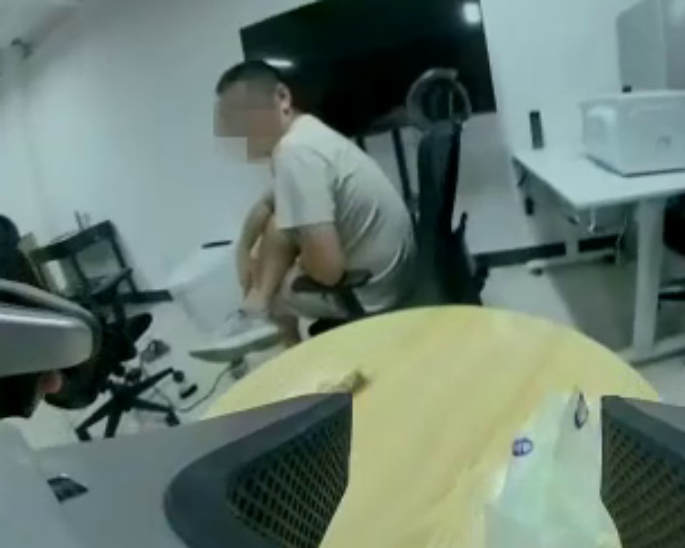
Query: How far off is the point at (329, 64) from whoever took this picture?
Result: Looking through the camera, the point at (329, 64) is about 2.04 m away.
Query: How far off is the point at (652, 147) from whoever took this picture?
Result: Looking through the camera, the point at (652, 147) is about 0.81 m away.
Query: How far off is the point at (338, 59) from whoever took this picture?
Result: Looking through the camera, the point at (338, 59) is about 2.01 m away.
